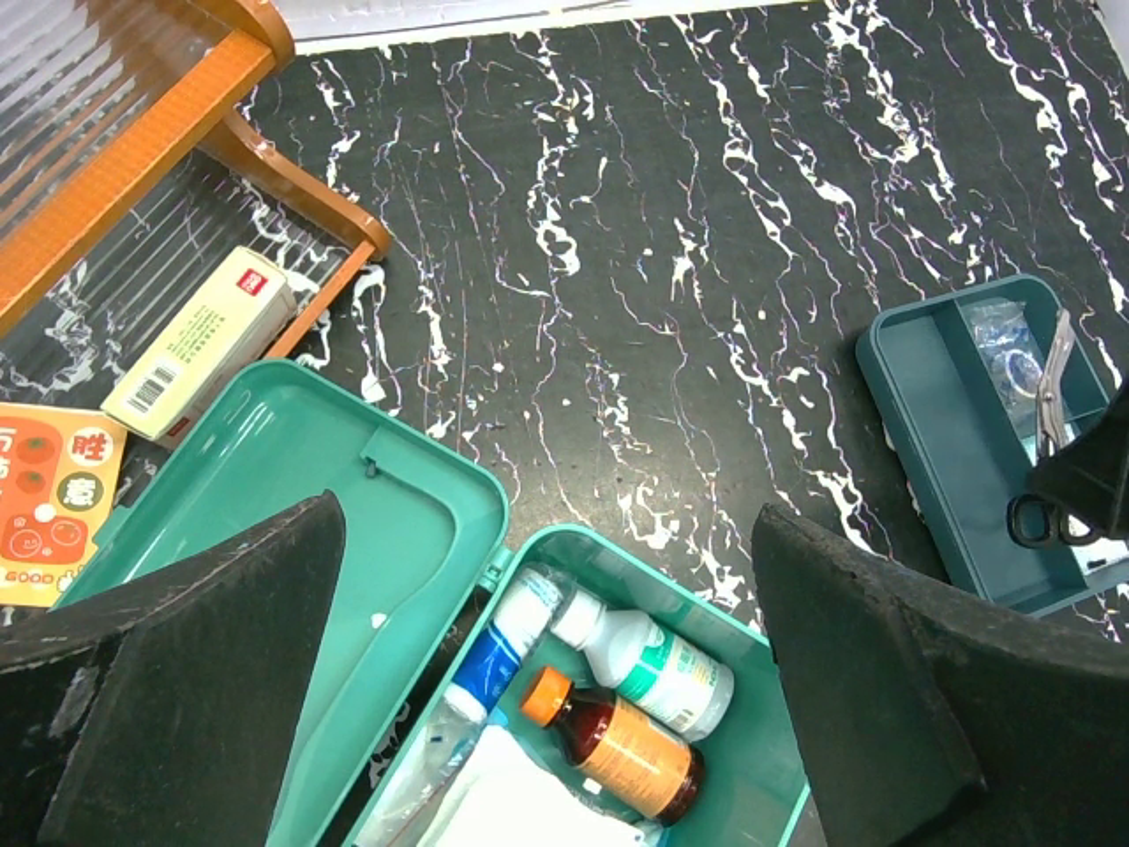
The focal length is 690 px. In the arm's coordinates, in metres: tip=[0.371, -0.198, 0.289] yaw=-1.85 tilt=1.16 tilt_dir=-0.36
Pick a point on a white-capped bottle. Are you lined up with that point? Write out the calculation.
White-capped bottle: pixel (637, 657)
Going straight down, the gripper lands at: (487, 572)
Offset right in the image ≈ 0.085 m
Offset up in the image ≈ -0.038 m
Image right, in the arm's axes = (cos(yaw), sin(yaw)) = (cos(-1.85), sin(-1.85)) = (-0.276, -0.961)
Image up, in the arm's axes = (-sin(yaw), cos(yaw)) = (0.961, -0.276)
Move = offset right · image right + offset up · image up = 0.085 · (-0.276, -0.961) + (-0.038) · (0.961, -0.276) = (-0.060, -0.071) m
New position = tip + move = (0.371, -0.198) + (-0.060, -0.071) = (0.311, -0.269) m
Distance to move = √((-0.060)² + (-0.071)²) = 0.093 m
Lined up (within 0.02 m)? 0.093 ≥ 0.02, so no
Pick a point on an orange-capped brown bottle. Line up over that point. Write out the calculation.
Orange-capped brown bottle: pixel (613, 742)
Going straight down, the gripper lands at: (487, 572)
Offset right in the image ≈ 0.071 m
Offset up in the image ≈ -0.080 m
Image right, in the arm's axes = (cos(yaw), sin(yaw)) = (cos(-1.85), sin(-1.85)) = (-0.276, -0.961)
Image up, in the arm's axes = (-sin(yaw), cos(yaw)) = (0.961, -0.276)
Move = offset right · image right + offset up · image up = 0.071 · (-0.276, -0.961) + (-0.080) · (0.961, -0.276) = (-0.096, -0.046) m
New position = tip + move = (0.371, -0.198) + (-0.096, -0.046) = (0.275, -0.244) m
Distance to move = √((-0.096)² + (-0.046)²) = 0.106 m
Lined up to begin with (within 0.02 m)? 0.106 ≥ 0.02, so no
